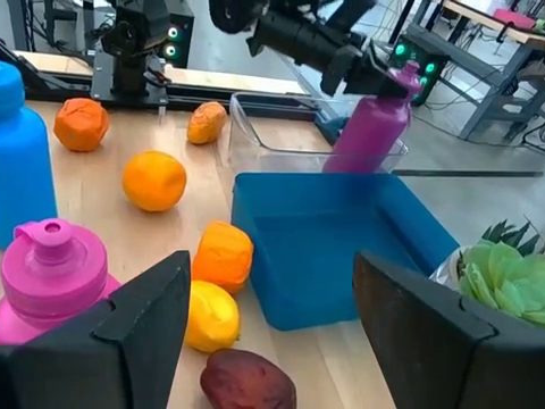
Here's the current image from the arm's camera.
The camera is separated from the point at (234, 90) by 0.744 metres.
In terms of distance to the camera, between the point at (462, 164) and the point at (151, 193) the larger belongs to the point at (462, 164).
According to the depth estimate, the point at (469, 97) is 3.240 metres from the camera.
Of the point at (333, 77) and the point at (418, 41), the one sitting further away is the point at (418, 41).
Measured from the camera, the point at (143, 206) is 0.432 metres away.
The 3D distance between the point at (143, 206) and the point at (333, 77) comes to 0.285 metres.
